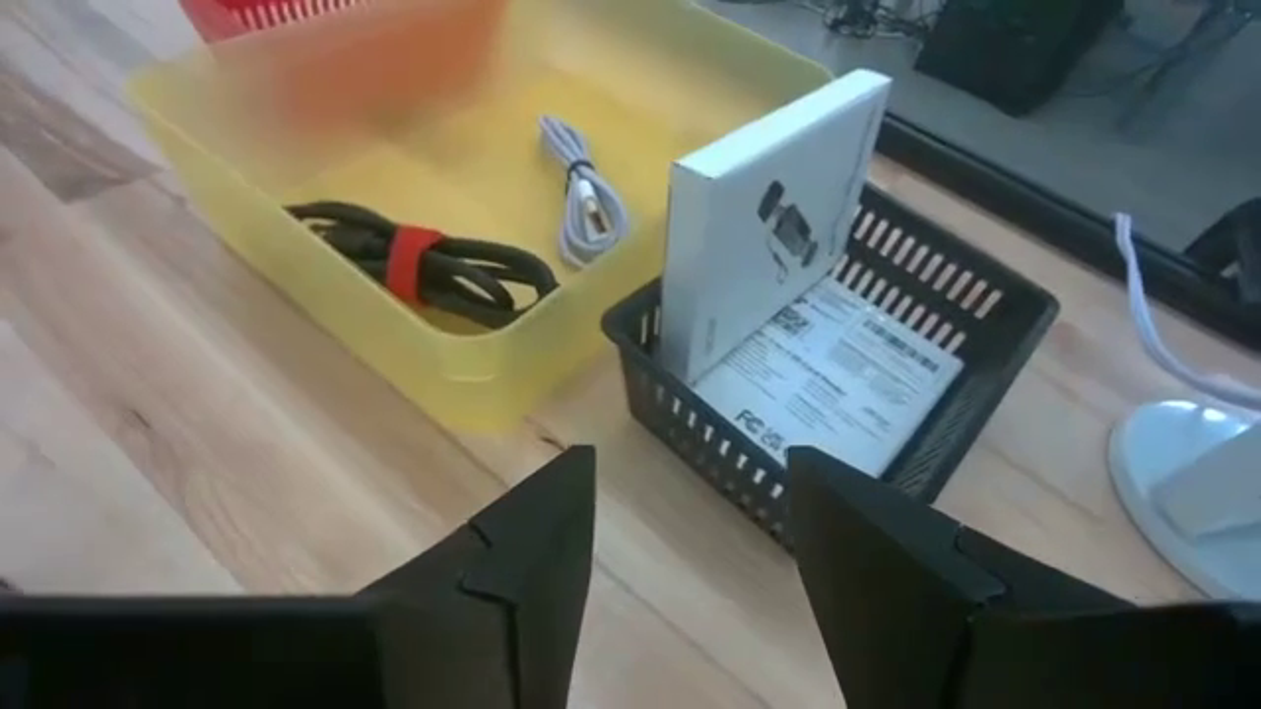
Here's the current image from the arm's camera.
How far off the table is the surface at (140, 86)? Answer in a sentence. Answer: It's 0.066 meters up.
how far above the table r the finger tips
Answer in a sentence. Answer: The drop is 0.116 meters.
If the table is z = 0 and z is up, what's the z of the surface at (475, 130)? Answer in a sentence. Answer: It's 0.000 meters up.
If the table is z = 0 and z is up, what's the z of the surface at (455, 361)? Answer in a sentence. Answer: It's 0.057 meters up.
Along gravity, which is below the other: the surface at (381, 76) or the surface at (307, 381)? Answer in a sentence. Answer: It's the surface at (307, 381).
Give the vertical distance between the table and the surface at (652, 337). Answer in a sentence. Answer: Its height is 0.035 meters.
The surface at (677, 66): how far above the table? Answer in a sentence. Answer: It's 0.031 meters up.
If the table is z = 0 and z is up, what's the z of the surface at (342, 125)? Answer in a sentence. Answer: It's 0.016 meters up.
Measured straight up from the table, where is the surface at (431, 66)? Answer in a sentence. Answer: Its height is 0.027 meters.
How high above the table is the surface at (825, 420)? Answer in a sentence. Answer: Its height is 0.019 meters.
